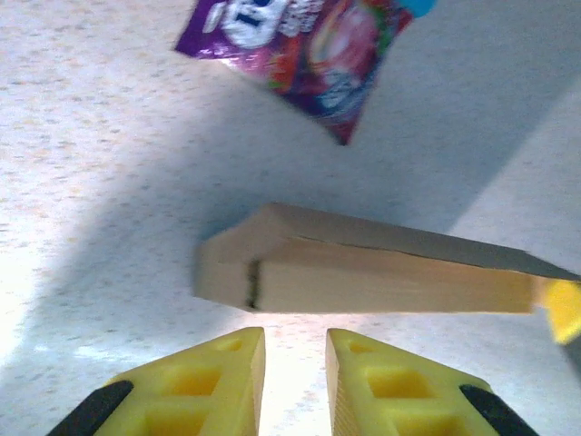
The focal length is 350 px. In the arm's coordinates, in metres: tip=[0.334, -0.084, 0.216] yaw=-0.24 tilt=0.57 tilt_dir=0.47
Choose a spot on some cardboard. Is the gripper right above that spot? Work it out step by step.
Cardboard: pixel (295, 259)
Going straight down, the gripper lands at: (183, 234)
Error right in the image ≈ 0.028 m
Error up in the image ≈ 0.008 m, after correcting for the viewing angle (in raw pixels, the point is below the landing spot)
Image right, in the arm's axes = (cos(yaw), sin(yaw)) = (cos(-0.24), sin(-0.24)) = (0.971, -0.238)
Image up, in the arm's axes = (-sin(yaw), cos(yaw)) = (0.238, 0.971)
Move = error right * image right + error up * image up = 0.028 * (0.971, -0.238) + 0.008 * (0.238, 0.971) = (0.029, 0.001) m
Target = tip + move = (0.334, -0.084) + (0.029, 0.001) = (0.363, -0.083) m
Length of the move = sqrt(0.029^2 + 0.001^2) = 0.029 m
Lined up (within 0.02 m)? 0.029 >= 0.02, so no
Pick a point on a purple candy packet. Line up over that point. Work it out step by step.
Purple candy packet: pixel (318, 52)
Going straight down, the gripper lands at: (183, 234)
Error right in the image ≈ 0.094 m
Error up in the image ≈ 0.137 m
Image right, in the arm's axes = (cos(yaw), sin(yaw)) = (cos(-0.24), sin(-0.24)) = (0.971, -0.238)
Image up, in the arm's axes = (-sin(yaw), cos(yaw)) = (0.238, 0.971)
Move = error right * image right + error up * image up = 0.094 * (0.971, -0.238) + 0.137 * (0.238, 0.971) = (0.124, 0.111) m
Target = tip + move = (0.334, -0.084) + (0.124, 0.111) = (0.458, 0.027) m
Length of the move = sqrt(0.124^2 + 0.111^2) = 0.166 m
Lined up to begin with (within 0.02 m)? 0.166 >= 0.02, so no
